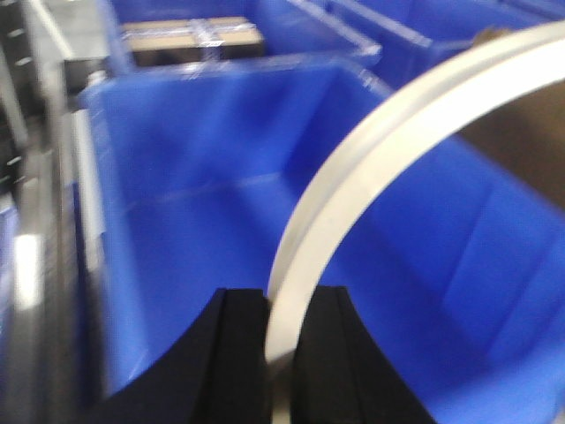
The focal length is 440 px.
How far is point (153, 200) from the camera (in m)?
0.57
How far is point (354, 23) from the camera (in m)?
0.84
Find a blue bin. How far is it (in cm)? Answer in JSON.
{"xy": [297, 30], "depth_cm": 78.3}
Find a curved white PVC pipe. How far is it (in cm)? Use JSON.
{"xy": [523, 62], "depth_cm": 9.8}
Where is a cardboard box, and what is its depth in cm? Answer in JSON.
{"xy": [216, 39], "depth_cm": 84.8}
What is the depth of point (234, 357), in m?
0.09
